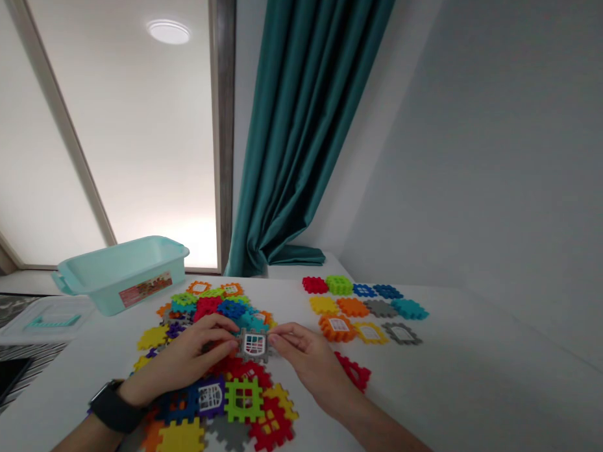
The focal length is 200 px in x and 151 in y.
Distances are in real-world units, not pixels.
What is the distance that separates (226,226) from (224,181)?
340mm

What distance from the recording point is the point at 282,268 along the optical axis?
0.986 m

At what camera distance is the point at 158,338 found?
0.304m

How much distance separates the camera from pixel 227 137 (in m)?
0.837

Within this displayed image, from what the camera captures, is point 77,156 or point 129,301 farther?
point 77,156

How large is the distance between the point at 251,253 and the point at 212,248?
1.488 ft

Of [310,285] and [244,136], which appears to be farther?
[244,136]

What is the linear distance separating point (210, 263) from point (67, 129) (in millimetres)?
1336

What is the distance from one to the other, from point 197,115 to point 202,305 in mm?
1205

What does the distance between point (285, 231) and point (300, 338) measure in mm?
712

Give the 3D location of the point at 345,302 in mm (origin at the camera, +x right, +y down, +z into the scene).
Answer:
(94, 236, 522)

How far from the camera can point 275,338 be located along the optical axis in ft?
0.959

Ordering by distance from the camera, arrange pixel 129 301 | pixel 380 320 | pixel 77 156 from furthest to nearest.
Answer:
pixel 77 156, pixel 380 320, pixel 129 301

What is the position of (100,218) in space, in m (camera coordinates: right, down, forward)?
(-1.238, -0.064, 0.975)

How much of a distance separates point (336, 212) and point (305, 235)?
0.237 meters

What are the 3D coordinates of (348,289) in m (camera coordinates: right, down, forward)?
(0.107, 0.210, 0.558)

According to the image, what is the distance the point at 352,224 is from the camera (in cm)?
126.1

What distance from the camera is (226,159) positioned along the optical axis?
0.889m

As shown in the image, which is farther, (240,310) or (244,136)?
(244,136)

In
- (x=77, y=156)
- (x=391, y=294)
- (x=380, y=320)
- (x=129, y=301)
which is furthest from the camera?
(x=77, y=156)

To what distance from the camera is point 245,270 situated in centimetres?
120.6

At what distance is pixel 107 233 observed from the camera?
102.7 cm

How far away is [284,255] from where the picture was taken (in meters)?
1.143
